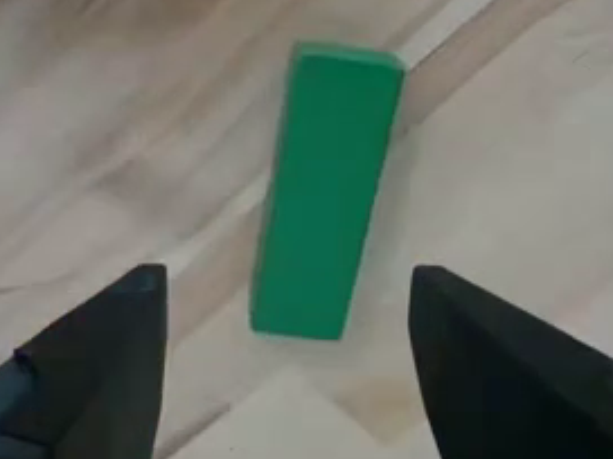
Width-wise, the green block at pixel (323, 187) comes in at 1.0 inches.
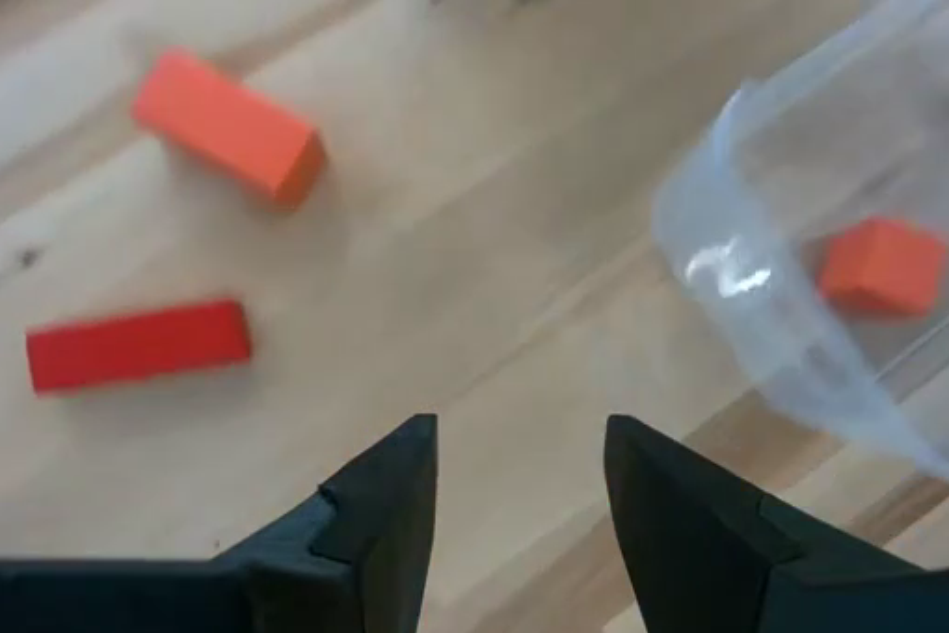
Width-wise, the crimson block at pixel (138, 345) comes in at 0.9 inches.
